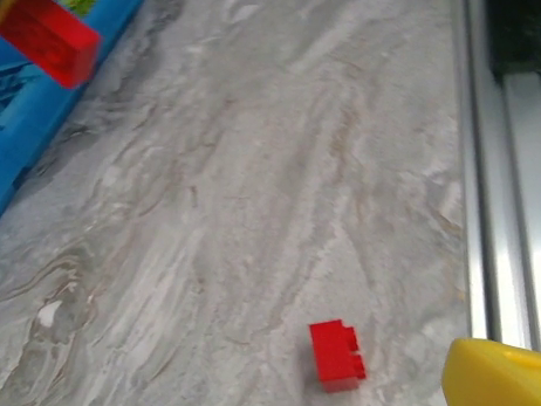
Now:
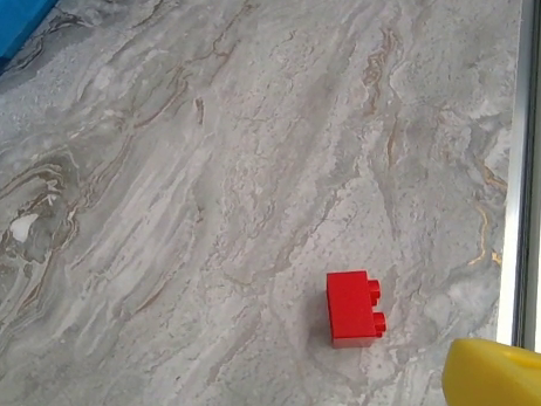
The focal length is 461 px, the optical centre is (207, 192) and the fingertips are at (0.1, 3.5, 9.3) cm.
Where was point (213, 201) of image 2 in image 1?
[211, 273]
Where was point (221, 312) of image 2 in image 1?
[226, 372]
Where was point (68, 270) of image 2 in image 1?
[90, 348]
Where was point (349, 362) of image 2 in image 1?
[342, 405]
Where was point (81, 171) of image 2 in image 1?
[96, 259]
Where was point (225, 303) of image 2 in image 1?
[228, 363]
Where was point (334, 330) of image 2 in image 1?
[320, 375]
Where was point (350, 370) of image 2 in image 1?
out of view
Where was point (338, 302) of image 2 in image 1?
[321, 350]
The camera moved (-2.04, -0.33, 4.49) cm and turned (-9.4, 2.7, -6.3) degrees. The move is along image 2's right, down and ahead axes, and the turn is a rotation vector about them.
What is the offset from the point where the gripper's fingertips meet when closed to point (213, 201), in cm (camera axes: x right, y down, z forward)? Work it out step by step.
In image 1: (211, 273)
Lens distortion: small
Without the rotation = (211, 273) rotated by (9.4, -2.7, 6.3) degrees = (185, 195)
Parallax in x = 185 − 213 = -28 px
Pixels from centre = 185 − 207 = -22 px
Depth = (focal length × move right − pixels from centre × move ahead) ÷ parallax = (461 × (-2.04) − (-22) × 4.49) ÷ (-28) = (-940.44 − (-98.78)) ÷ (-28) = -841.66 ÷ (-28) = 30.1 cm
Right of the camera = (x − centre x) × depth ÷ focal length = (213 − 207) × 30.1 ÷ 461 = 0.4 cm
Down from the camera = (y − centre y) × depth ÷ focal length = (201 − 192) × 30.1 ÷ 461 = 0.6 cm
From the fingertips = (right, down, depth) − fingertips = (0.4, 0.6, 30.1) − (0.1, 3.5, 9.3) = (0.3, -2.9, 20.8) cm
If I closed now, would that point be between the fingertips? no
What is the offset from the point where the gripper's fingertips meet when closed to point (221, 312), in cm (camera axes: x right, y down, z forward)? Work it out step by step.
In image 1: (226, 372)
Lens distortion: small
Without the rotation = (226, 372) rotated by (9.4, -2.7, 6.3) degrees = (189, 289)
Parallax in x = 189 − 221 = -32 px
Pixels from centre = 189 − 207 = -18 px
Depth = (focal length × move right − pixels from centre × move ahead) ÷ parallax = (461 × (-2.04) − (-18) × 4.49) ÷ (-32) = (-940.44 − (-80.82)) ÷ (-32) = -859.62 ÷ (-32) = 26.9 cm
Right of the camera = (x − centre x) × depth ÷ focal length = (221 − 207) × 26.9 ÷ 461 = 0.8 cm
Down from the camera = (y − centre y) × depth ÷ focal length = (312 − 192) × 26.9 ÷ 461 = 7.0 cm
From the fingertips = (right, down, depth) − fingertips = (0.8, 7.0, 26.9) − (0.1, 3.5, 9.3) = (0.7, 3.5, 17.6) cm
If I closed now, would that point be between the fingertips? no
